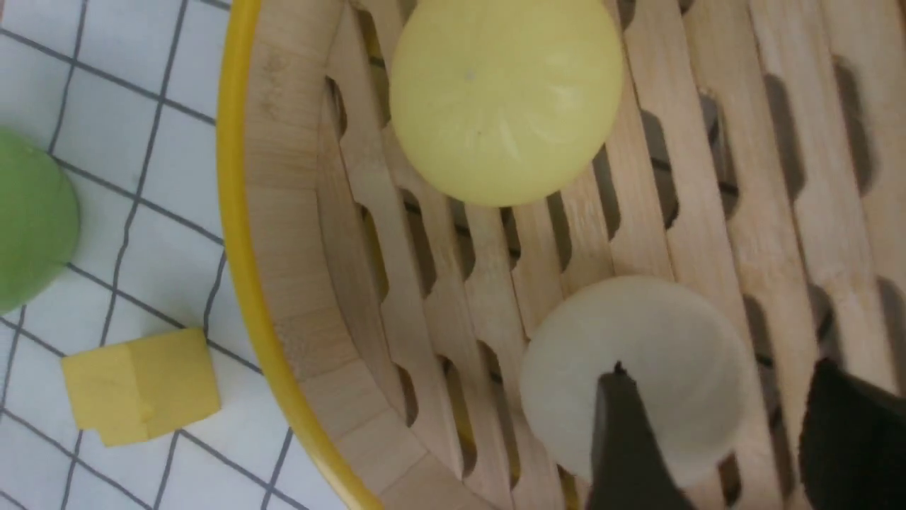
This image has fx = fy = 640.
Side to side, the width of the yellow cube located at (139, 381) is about 3.5 cm.
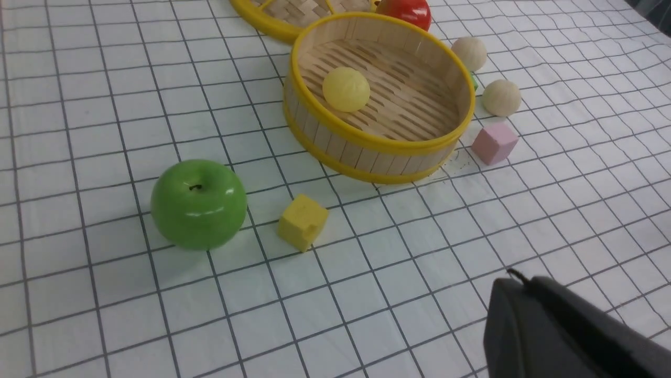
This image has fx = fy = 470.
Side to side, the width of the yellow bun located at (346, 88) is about 5.3 cm.
